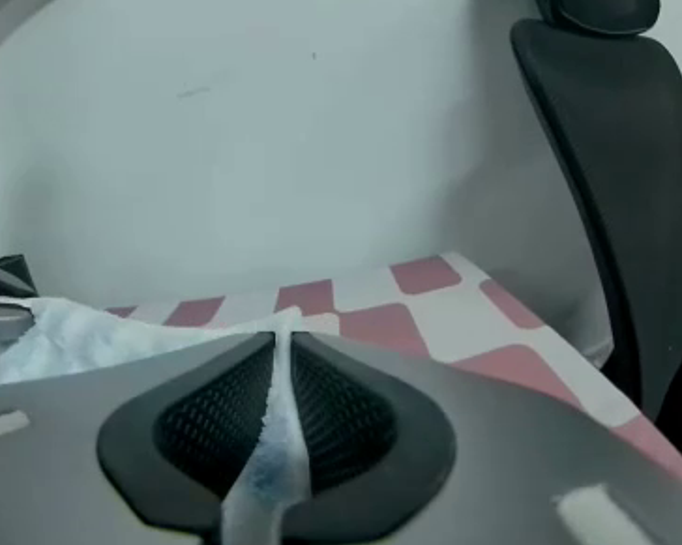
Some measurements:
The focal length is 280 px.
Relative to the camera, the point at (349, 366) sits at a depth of 9.6 centimetres.
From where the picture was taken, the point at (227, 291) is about 40.6 centimetres away.
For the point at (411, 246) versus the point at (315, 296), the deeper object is the point at (411, 246).
